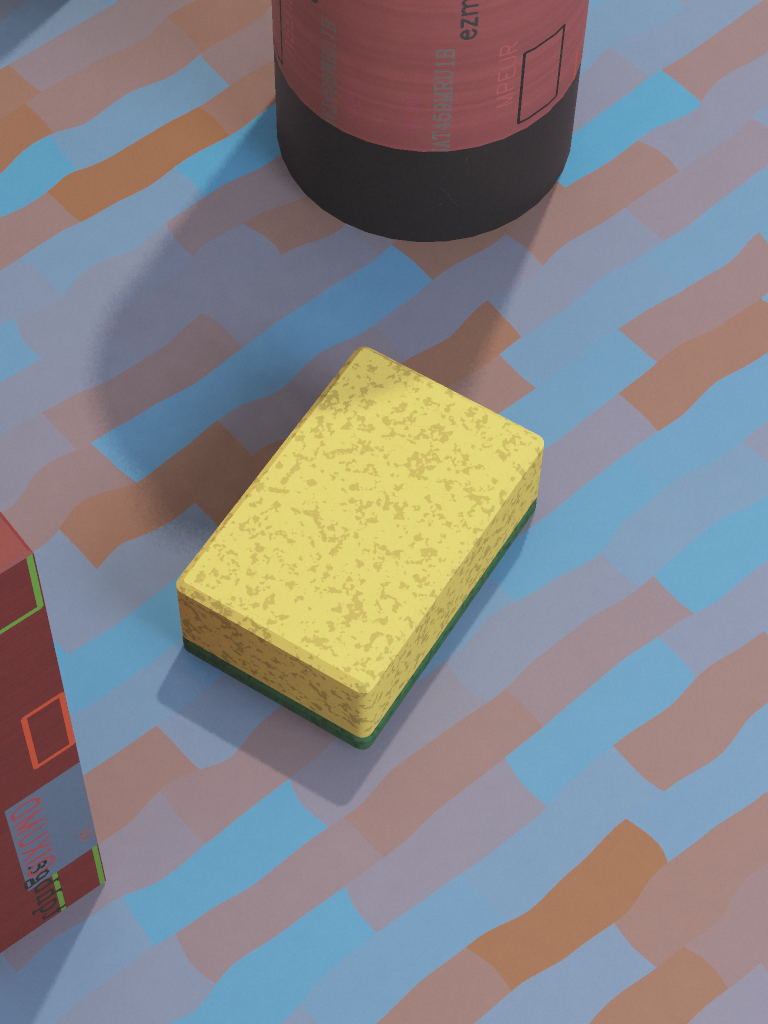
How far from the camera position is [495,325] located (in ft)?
2.20

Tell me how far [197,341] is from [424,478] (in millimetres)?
97

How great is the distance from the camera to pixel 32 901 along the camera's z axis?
0.56 metres

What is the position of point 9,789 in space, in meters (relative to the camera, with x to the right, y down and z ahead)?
(-0.080, 0.059, 0.510)

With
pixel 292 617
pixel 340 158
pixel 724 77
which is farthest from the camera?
pixel 724 77

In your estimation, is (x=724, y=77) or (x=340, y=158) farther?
(x=724, y=77)

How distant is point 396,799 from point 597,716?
0.06 m

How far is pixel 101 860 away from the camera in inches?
22.41

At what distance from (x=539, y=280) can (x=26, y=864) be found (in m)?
0.23

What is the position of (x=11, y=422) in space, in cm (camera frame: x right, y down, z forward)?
(-10.2, -2.4, 65.0)

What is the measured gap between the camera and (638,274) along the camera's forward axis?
0.68m

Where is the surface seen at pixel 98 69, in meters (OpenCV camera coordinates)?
(-0.086, -0.133, 0.717)

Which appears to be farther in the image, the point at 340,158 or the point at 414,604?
the point at 340,158

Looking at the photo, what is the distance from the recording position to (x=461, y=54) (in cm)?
61.8

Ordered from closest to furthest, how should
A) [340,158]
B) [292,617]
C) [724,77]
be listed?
[292,617], [340,158], [724,77]

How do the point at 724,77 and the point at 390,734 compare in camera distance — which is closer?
the point at 390,734

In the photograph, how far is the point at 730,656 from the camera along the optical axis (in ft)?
2.02

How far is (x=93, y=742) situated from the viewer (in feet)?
1.97

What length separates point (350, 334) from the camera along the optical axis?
667mm

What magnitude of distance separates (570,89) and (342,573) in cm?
16.7

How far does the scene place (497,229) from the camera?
0.69 meters

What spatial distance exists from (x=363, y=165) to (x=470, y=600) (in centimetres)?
12.9

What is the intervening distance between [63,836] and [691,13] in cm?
33.9
